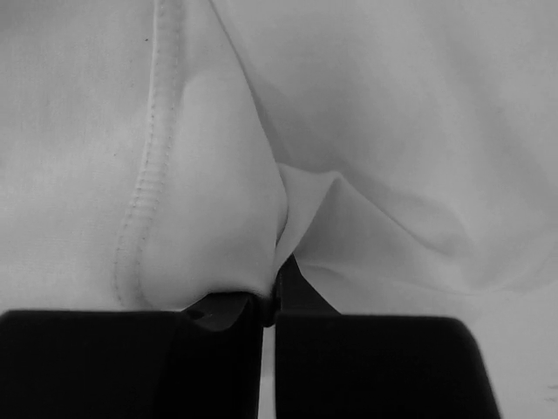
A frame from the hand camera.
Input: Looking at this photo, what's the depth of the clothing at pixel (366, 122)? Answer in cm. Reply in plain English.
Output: From the lens, the clothing at pixel (366, 122) is about 14.4 cm away.
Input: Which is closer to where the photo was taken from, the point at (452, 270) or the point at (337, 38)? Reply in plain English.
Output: Weighing the point at (452, 270) against the point at (337, 38) for camera distance, the nearer is the point at (337, 38).
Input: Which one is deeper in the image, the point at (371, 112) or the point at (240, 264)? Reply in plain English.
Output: Between the point at (371, 112) and the point at (240, 264), the one that lies farther from the camera is the point at (371, 112).
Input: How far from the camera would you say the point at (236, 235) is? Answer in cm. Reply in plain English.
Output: The depth at the point at (236, 235) is 12.4 cm.
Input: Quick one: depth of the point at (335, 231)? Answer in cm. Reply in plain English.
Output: Along the camera's viewing axis, the point at (335, 231) is 16.0 cm out.
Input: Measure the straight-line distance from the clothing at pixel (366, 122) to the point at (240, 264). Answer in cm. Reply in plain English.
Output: The direct distance between the clothing at pixel (366, 122) and the point at (240, 264) works out to 7.9 cm.
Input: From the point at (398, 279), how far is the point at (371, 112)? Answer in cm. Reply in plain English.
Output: Taking depth into account, the point at (398, 279) and the point at (371, 112) are 8.9 cm apart.
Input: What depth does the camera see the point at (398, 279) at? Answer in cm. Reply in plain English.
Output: The picture puts the point at (398, 279) at a depth of 18.0 cm.
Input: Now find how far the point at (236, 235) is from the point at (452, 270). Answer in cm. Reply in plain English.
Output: The distance of the point at (452, 270) from the point at (236, 235) is about 12.1 cm.
